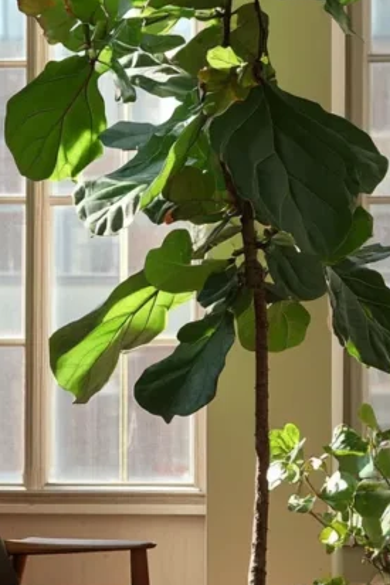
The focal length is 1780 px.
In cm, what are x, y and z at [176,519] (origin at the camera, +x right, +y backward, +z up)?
(-6, -573, -72)

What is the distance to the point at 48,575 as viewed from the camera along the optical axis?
572cm

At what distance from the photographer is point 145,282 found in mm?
4557

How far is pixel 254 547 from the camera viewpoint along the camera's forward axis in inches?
183

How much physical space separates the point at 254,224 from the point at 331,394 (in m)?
0.83

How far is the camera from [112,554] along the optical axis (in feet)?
18.7

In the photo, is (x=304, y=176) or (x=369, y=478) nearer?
(x=304, y=176)

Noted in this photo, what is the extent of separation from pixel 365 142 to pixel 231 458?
4.89 feet

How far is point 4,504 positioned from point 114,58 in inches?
75.7

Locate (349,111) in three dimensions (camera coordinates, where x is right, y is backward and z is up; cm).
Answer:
(48, -550, 56)

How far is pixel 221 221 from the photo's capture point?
179 inches

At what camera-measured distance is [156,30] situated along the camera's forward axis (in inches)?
177

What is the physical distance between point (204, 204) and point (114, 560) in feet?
5.48

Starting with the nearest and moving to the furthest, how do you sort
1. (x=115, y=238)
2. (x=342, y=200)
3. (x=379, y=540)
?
(x=342, y=200) < (x=379, y=540) < (x=115, y=238)

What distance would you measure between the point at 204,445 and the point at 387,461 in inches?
41.6

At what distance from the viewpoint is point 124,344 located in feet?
15.1

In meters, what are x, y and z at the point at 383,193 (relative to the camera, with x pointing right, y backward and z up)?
(0.59, -5.52, 0.31)

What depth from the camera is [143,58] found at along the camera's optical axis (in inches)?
174

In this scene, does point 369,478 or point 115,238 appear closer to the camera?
point 369,478

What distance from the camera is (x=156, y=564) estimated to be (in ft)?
18.8

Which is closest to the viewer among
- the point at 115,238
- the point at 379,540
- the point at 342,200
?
the point at 342,200

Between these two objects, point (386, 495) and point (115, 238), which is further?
point (115, 238)

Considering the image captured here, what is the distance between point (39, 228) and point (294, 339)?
132cm
